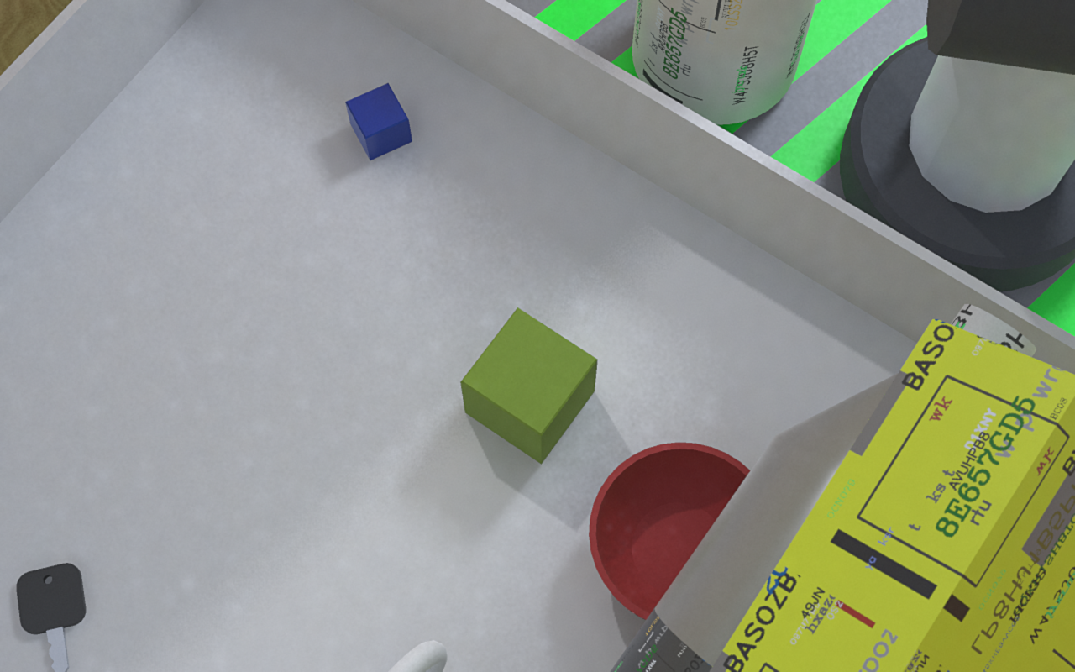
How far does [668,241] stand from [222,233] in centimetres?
21.3

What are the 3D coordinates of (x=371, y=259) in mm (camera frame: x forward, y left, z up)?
(705, 79, 36)

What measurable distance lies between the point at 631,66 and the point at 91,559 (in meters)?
0.351

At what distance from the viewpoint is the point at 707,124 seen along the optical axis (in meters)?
0.650

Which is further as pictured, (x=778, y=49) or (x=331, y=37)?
(x=331, y=37)

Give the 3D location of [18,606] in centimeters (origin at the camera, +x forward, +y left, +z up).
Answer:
(64.5, 22.5, -11.7)

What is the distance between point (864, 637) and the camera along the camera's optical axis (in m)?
0.415

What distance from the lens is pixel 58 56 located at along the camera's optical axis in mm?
680

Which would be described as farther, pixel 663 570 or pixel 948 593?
pixel 663 570

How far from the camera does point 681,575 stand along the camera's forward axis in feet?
1.765

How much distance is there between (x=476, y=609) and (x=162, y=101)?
29.9 cm

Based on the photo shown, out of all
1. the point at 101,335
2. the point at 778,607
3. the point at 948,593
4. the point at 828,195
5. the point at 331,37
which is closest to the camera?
the point at 948,593

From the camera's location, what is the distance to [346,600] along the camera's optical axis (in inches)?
25.40

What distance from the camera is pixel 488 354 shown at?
25.27 inches

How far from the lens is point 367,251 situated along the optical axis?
707mm

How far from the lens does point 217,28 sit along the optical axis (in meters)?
0.753

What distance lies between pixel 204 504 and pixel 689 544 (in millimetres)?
215
